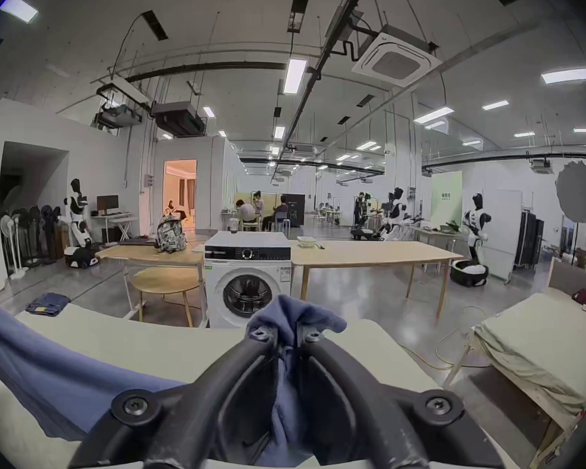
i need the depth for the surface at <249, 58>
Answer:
368.0 centimetres
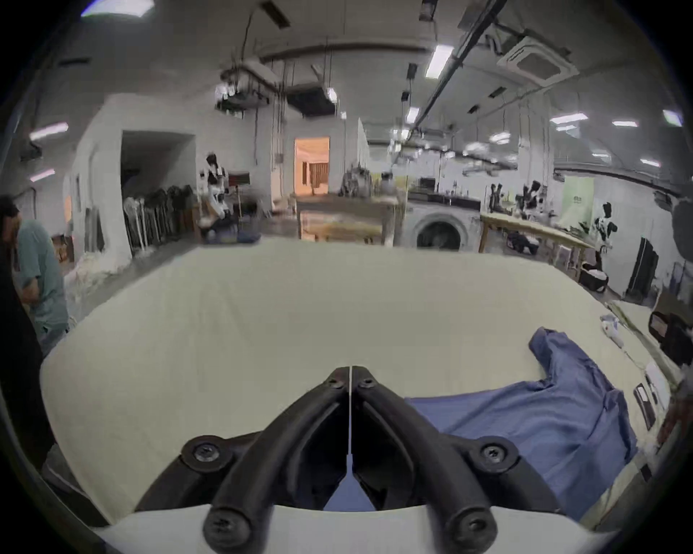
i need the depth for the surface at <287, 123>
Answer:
518.5 centimetres
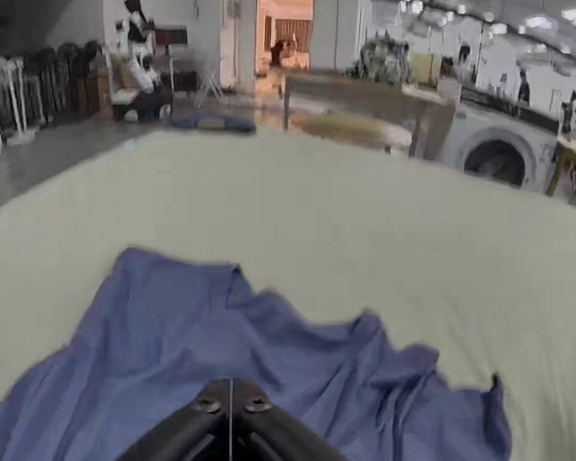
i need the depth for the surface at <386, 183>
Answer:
74.7 centimetres
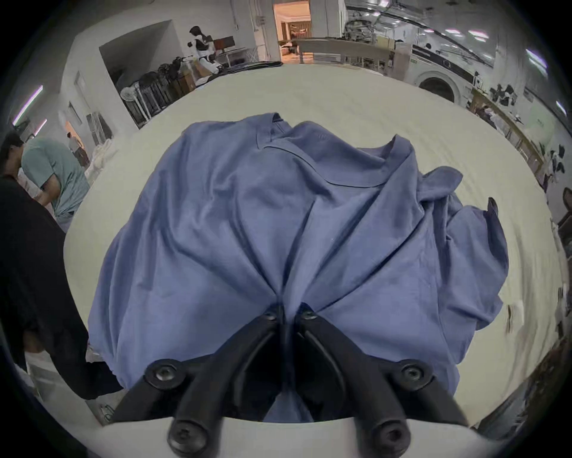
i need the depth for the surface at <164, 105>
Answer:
273.7 centimetres
